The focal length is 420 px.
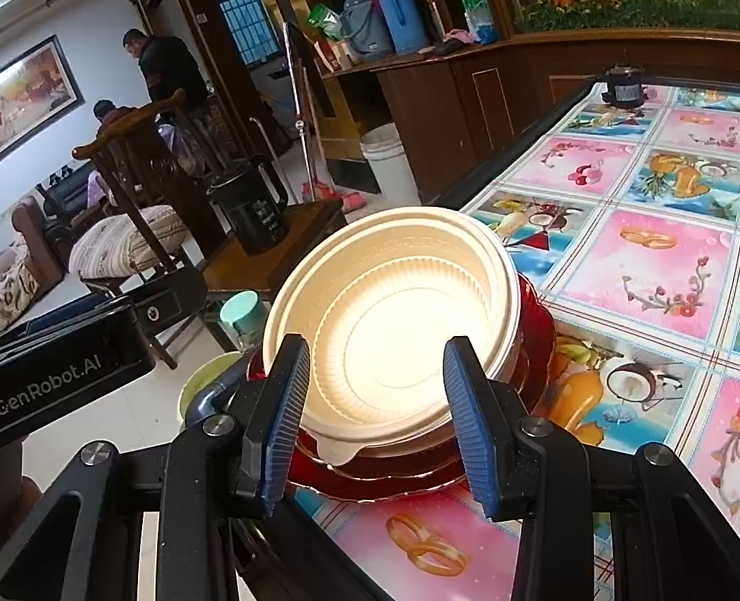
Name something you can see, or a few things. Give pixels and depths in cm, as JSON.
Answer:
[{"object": "red plates", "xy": [399, 474], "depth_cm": 21.0}, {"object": "cream bowls", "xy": [392, 327], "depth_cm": 26.9}]

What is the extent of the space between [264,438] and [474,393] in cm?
4.8

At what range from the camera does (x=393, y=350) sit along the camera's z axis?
0.260m

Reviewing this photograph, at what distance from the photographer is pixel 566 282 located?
1.020ft

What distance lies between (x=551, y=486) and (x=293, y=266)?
3.275ft

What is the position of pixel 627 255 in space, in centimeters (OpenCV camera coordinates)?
(21.4, -3.1, 30.2)

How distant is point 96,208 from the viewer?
2917 millimetres

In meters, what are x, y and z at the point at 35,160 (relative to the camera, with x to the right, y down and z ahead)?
(-3.730, -1.398, 3.391)

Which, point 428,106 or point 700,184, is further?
point 428,106

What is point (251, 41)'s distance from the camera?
4028 mm

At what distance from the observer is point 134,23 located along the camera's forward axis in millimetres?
3518

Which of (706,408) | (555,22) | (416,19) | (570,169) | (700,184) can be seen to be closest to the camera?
(706,408)

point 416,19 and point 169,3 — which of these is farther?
point 169,3

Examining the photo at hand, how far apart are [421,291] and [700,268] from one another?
0.228m

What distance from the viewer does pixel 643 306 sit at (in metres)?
0.261

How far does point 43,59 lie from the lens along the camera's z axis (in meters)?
3.093

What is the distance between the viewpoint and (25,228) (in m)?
3.253

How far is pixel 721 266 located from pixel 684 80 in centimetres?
49.2
